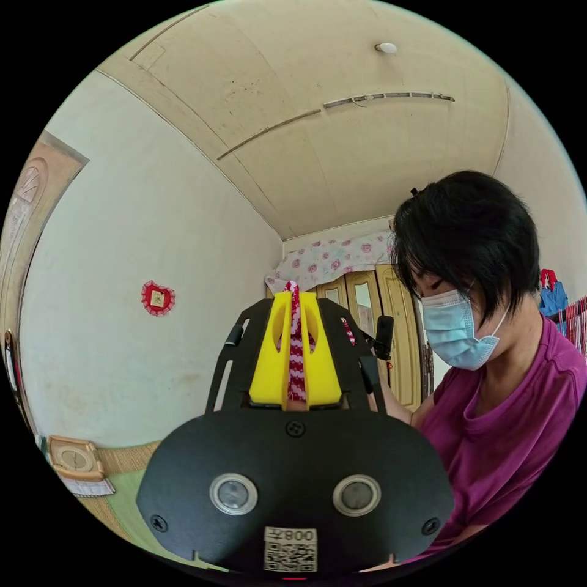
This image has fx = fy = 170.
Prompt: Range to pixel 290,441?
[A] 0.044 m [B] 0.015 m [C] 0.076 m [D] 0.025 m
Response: [A] 0.044 m

